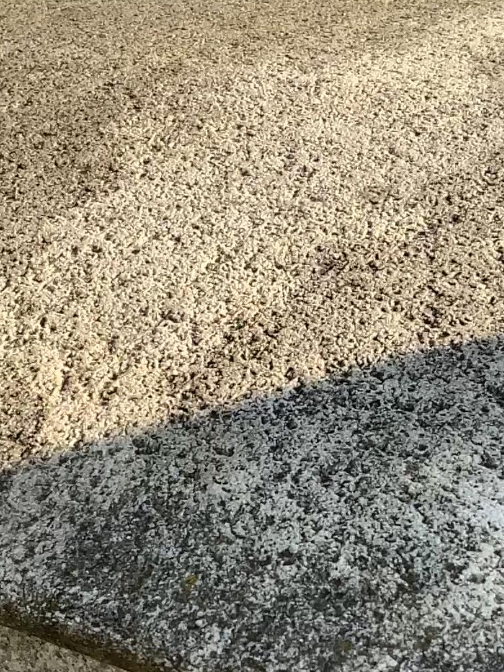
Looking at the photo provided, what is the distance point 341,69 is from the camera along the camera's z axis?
1160mm

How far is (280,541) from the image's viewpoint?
514mm

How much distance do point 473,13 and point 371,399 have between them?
0.91m

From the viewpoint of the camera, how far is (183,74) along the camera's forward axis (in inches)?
46.6

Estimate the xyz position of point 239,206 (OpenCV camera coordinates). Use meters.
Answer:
(-0.01, -0.10, 0.86)

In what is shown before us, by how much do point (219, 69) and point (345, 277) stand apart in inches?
20.7

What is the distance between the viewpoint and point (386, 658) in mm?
446

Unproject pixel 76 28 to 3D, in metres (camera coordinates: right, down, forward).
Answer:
(-0.22, -0.39, 1.40)

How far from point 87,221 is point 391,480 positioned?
405mm

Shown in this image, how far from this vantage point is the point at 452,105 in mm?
1029

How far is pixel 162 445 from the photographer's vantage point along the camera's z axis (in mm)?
588

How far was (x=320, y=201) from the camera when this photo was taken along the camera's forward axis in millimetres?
855

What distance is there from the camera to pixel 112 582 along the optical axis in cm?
50

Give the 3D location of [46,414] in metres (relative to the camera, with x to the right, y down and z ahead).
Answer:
(-0.12, 0.05, 0.63)

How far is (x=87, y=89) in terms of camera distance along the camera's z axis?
1.16m
